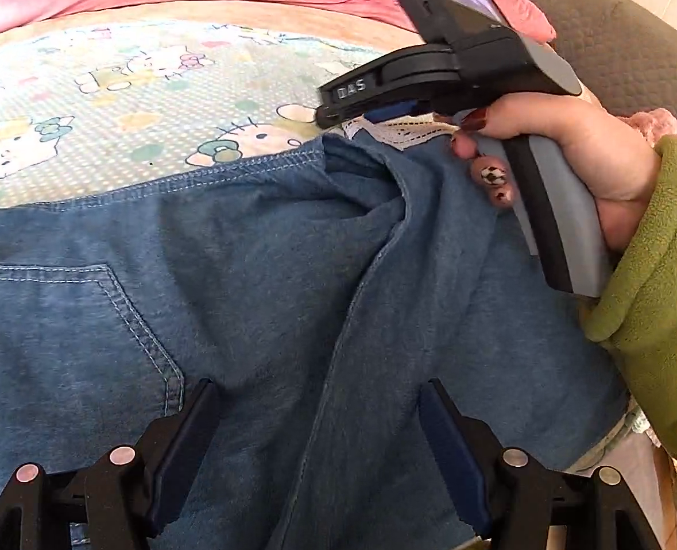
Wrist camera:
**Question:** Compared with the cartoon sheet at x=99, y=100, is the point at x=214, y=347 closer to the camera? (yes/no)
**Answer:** Yes.

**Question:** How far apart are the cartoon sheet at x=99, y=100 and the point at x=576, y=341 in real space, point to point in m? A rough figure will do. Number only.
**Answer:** 0.38

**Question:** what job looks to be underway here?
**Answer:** folding or arranging a garment

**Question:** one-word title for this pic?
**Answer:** Laundry

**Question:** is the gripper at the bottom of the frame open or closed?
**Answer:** open

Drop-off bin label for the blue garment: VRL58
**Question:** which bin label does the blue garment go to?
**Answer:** VRL58

